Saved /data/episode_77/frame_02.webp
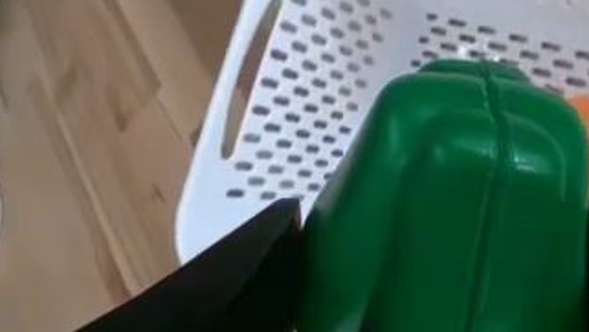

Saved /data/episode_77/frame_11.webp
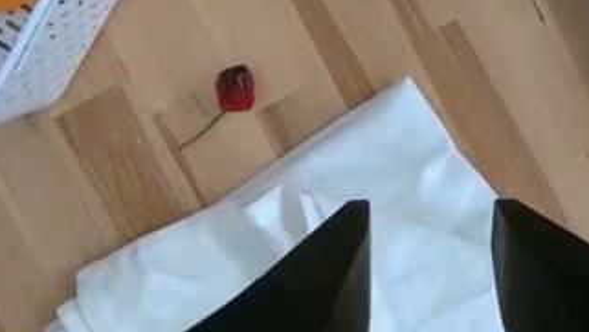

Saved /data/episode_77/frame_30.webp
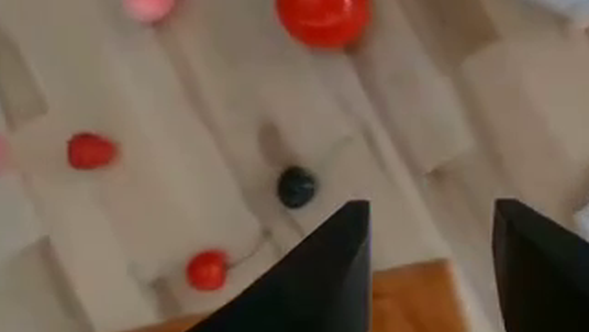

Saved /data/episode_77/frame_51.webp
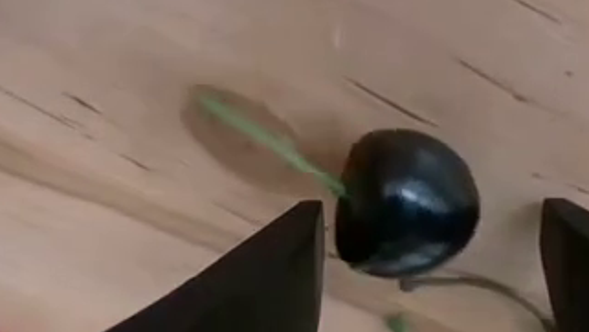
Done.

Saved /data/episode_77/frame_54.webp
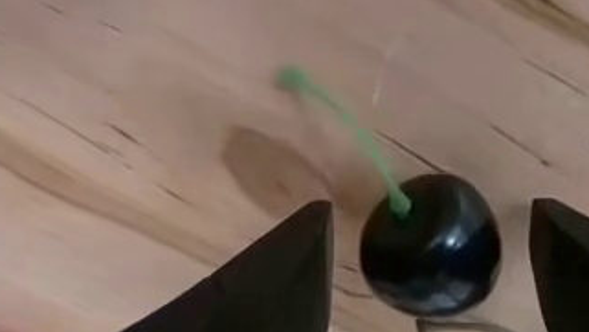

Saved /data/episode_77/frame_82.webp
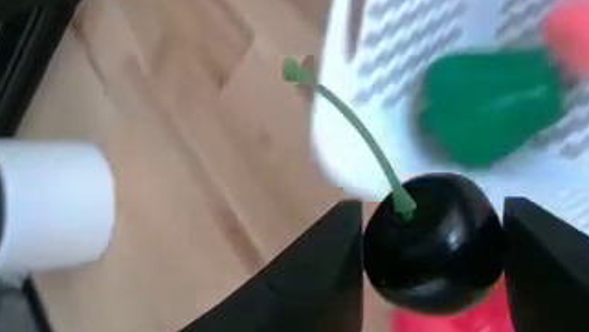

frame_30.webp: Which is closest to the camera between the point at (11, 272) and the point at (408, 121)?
the point at (408, 121)
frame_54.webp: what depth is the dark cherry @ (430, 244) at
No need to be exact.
10 centimeters
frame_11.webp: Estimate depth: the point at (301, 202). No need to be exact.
28 centimeters
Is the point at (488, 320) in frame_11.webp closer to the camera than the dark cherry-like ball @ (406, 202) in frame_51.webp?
nope
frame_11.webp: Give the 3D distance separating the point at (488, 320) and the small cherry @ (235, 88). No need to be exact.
17 centimeters
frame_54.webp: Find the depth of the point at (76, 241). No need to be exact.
15 centimeters
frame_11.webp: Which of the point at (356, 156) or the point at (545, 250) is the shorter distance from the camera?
the point at (545, 250)
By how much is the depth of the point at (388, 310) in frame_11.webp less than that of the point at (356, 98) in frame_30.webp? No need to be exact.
8 centimeters
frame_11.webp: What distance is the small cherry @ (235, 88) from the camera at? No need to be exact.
29 centimeters
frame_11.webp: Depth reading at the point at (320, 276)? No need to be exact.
8 centimeters
